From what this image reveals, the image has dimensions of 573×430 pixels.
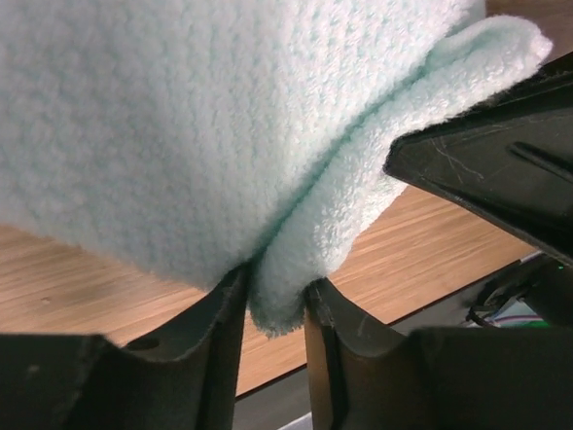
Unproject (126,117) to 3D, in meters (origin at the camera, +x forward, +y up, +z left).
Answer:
(0.089, 0.023, 0.037)

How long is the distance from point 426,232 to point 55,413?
0.716 feet

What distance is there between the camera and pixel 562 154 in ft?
0.37

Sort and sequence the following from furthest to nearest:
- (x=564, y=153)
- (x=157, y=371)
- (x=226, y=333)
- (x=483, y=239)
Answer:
(x=483, y=239) → (x=564, y=153) → (x=226, y=333) → (x=157, y=371)

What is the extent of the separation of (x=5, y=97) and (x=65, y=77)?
0.01m

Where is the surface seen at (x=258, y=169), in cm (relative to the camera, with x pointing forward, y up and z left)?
(10.8, 1.3, 0.8)

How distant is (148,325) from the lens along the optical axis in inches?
5.97

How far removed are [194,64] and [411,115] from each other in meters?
0.06

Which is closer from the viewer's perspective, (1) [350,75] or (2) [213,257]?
(1) [350,75]

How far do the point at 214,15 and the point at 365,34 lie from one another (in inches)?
1.43

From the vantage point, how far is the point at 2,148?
0.08 metres

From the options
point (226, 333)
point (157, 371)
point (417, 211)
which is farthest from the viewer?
point (417, 211)

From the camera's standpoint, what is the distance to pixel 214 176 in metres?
0.10

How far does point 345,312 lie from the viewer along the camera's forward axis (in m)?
0.09

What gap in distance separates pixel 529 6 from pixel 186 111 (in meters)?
0.13

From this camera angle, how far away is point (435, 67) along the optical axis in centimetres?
10.8

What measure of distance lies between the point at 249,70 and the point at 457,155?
68 millimetres

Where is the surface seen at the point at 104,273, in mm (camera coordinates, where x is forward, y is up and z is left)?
(121, -19, 59)

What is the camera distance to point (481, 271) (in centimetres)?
34.1

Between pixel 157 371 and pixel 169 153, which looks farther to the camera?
pixel 169 153

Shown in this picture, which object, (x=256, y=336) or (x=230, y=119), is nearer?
(x=230, y=119)

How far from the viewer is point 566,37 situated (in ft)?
0.52

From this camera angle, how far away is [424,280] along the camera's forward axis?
280mm
